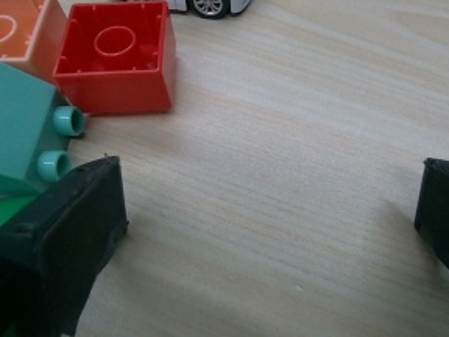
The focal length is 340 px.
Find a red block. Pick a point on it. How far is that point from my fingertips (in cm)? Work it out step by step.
Where the fingertips would meet: pixel (267, 169), depth ≈ 11.2 cm
Red block: pixel (114, 56), depth ≈ 10.2 cm
Forward = object depth − fingertip depth = 10.2 − 11.2 = -1.0 cm
Right of the fingertips ≈ -4.7 cm
Down from the fingertips ≈ -3.4 cm
Straight-line distance = √(forward² + right² + down²) = √((-1.0)² + (-4.7)² + (-3.4)²) = 5.9 cm
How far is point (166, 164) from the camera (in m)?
0.109
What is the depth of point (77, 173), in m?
0.075
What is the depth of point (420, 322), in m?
0.088
